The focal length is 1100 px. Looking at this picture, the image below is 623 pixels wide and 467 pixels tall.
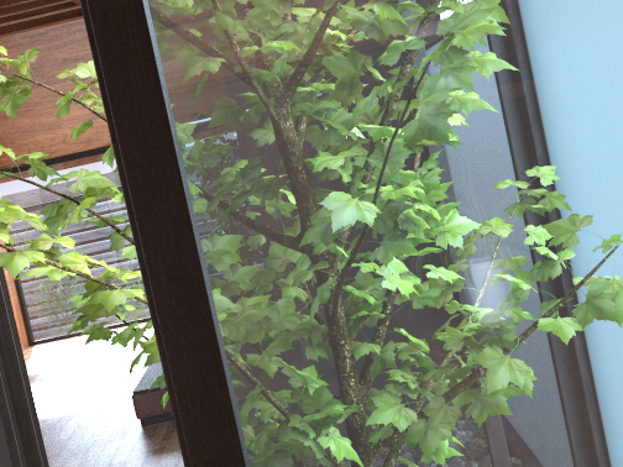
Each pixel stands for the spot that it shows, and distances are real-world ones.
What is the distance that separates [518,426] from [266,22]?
403 mm

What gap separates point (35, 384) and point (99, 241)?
216 centimetres

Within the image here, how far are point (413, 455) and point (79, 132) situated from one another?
5.23 ft

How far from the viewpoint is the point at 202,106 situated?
0.92 metres

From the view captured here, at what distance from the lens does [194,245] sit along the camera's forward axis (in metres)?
0.91

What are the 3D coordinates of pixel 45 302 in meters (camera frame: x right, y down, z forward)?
(-2.32, 0.60, 9.39)

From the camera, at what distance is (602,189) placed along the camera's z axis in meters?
0.94

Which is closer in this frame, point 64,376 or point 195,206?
point 195,206

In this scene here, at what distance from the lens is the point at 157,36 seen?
0.92 m

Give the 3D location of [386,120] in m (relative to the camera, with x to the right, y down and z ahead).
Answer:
(0.06, -0.09, 0.93)

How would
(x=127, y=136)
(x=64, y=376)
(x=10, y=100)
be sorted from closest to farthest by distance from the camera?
(x=127, y=136) → (x=10, y=100) → (x=64, y=376)

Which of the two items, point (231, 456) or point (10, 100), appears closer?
point (231, 456)

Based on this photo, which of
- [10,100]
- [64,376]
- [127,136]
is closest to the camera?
[127,136]

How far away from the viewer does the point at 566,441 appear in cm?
95

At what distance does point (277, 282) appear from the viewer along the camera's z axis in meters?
0.94

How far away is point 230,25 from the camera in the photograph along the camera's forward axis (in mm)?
918

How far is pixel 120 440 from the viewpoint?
538cm

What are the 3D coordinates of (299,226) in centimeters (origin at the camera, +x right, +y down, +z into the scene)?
(-1, -1, 93)

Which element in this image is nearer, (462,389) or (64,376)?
(462,389)

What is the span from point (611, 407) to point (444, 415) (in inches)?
5.5

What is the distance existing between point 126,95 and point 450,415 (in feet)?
1.27

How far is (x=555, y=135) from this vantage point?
931 mm

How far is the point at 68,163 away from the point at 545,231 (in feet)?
28.5
